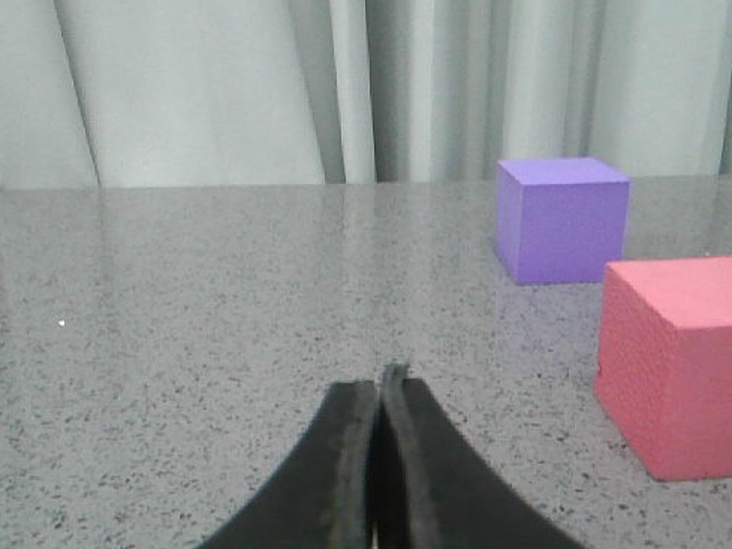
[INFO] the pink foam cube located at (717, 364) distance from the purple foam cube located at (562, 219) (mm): 181
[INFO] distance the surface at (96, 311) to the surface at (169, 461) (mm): 154
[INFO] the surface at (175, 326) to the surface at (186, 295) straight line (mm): 43
